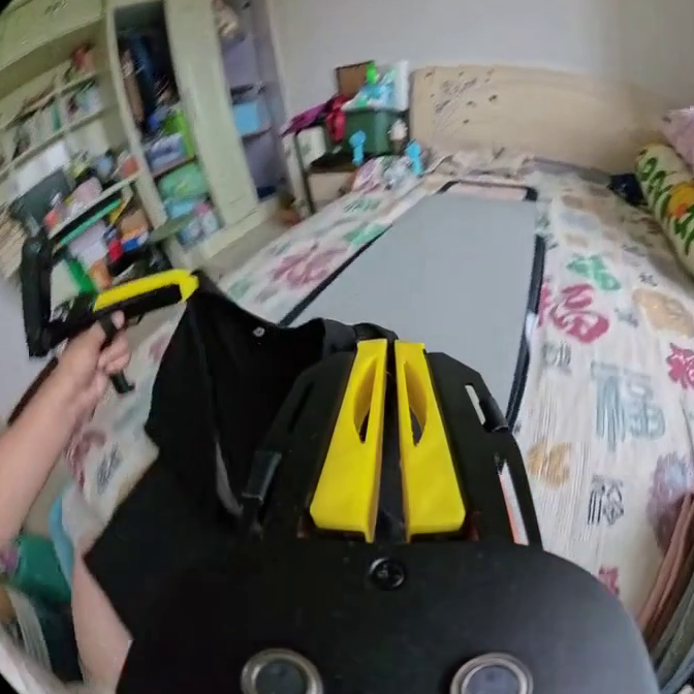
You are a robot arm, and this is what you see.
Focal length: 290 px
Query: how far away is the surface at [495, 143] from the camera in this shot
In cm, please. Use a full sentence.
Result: Looking through the camera, the surface at [495, 143] is about 171 cm away.
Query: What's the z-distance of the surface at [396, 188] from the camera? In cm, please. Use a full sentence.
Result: From the lens, the surface at [396, 188] is about 153 cm away.
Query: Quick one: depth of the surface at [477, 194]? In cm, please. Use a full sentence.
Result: The camera is separated from the surface at [477, 194] by 125 cm.
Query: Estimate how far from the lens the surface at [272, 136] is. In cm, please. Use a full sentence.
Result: The camera's distance to the surface at [272, 136] comes out to 290 cm.
